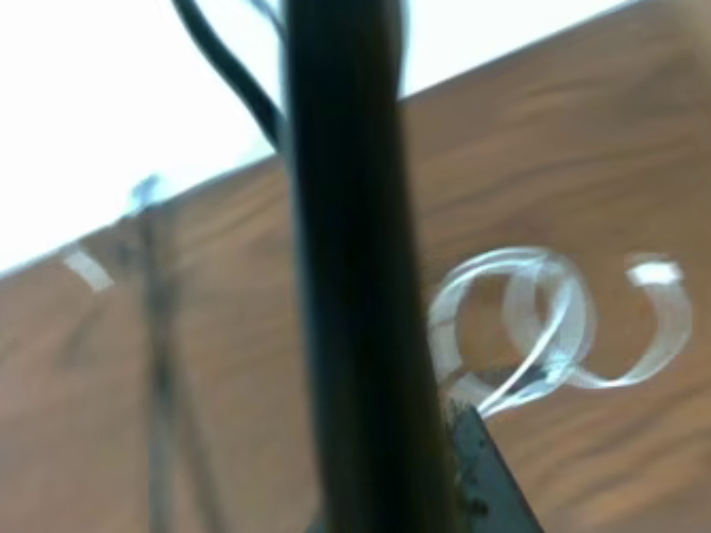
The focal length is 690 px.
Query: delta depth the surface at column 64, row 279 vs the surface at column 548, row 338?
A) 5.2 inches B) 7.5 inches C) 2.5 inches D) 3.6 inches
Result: D
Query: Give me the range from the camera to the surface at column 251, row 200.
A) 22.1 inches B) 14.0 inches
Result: A
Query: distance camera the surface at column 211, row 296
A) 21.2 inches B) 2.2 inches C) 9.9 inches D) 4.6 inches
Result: A
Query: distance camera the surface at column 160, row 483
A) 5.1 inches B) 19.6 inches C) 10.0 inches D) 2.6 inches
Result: B
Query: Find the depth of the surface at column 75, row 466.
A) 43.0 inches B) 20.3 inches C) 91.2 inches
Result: B
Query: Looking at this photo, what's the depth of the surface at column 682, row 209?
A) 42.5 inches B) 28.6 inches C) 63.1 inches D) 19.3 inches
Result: D
